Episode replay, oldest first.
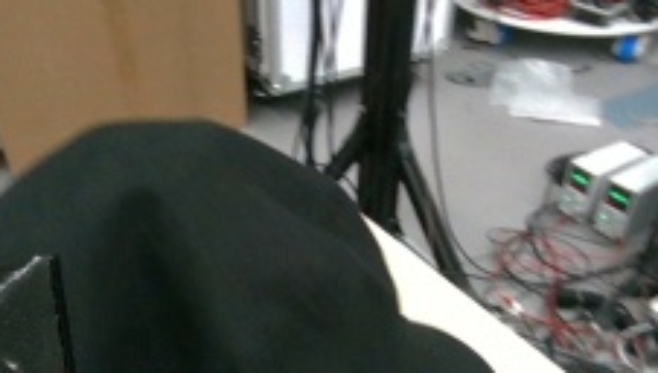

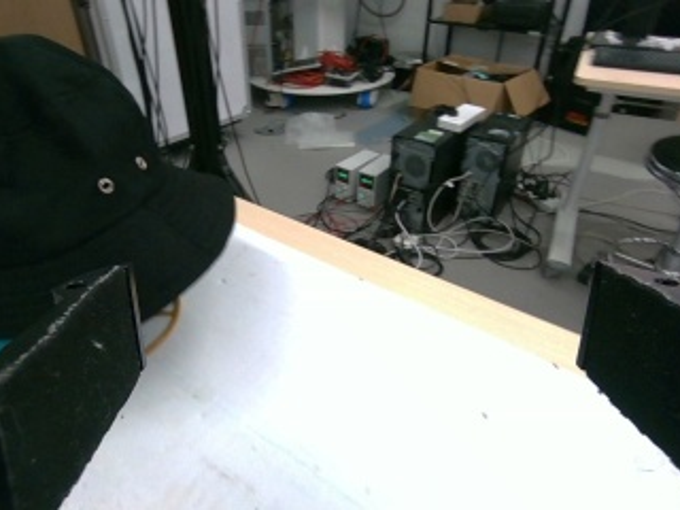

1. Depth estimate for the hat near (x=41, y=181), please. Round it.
approx. 0.3 meters
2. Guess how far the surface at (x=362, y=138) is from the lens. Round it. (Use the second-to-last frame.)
approx. 1.4 meters
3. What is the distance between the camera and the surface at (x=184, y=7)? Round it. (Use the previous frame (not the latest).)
approx. 1.8 meters
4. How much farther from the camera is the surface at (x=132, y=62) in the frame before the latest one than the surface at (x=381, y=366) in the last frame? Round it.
1.4 meters
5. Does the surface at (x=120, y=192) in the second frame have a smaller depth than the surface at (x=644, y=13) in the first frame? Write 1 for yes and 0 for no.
1
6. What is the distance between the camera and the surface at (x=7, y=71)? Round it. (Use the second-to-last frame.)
approx. 1.7 meters
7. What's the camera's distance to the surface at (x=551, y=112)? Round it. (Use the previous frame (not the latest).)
approx. 2.3 meters
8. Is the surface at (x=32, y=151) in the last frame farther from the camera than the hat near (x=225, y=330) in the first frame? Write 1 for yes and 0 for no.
1
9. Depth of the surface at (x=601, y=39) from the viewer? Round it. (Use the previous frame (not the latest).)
approx. 2.8 meters
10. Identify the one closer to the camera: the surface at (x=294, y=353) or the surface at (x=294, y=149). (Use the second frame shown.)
the surface at (x=294, y=353)
